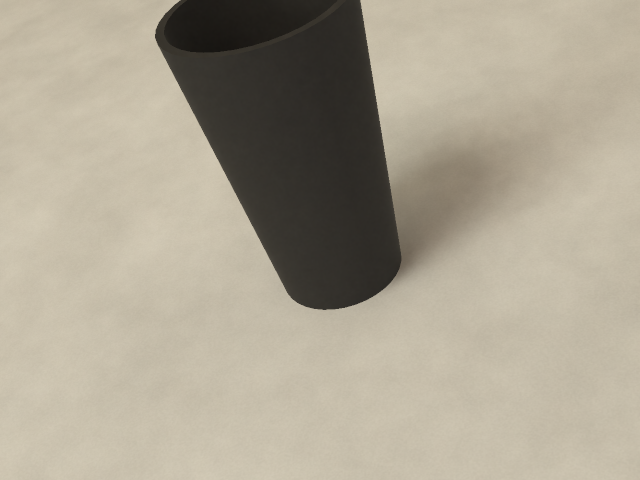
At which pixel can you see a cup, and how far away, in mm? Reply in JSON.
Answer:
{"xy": [294, 135], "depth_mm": 296}

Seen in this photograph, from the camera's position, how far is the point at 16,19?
68.6 centimetres

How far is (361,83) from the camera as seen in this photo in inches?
11.93

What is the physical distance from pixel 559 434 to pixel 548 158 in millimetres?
141

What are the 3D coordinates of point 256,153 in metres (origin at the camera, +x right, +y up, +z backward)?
(-0.020, 0.027, -0.302)

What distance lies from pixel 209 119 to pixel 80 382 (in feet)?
0.390

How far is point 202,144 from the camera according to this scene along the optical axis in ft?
1.546

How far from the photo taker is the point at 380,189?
0.330 meters

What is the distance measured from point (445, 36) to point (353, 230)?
200 millimetres

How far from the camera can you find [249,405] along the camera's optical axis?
12.70 inches

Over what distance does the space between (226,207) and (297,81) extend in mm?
145

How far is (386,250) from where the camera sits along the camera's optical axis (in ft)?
1.128

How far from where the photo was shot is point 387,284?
35.1 cm

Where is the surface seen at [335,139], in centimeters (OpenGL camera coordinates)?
(0.5, 3.2, -30.3)

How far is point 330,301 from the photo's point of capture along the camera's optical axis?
346 mm

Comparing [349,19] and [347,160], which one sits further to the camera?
[347,160]

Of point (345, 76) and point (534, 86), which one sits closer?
point (345, 76)

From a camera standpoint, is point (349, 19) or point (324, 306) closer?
point (349, 19)
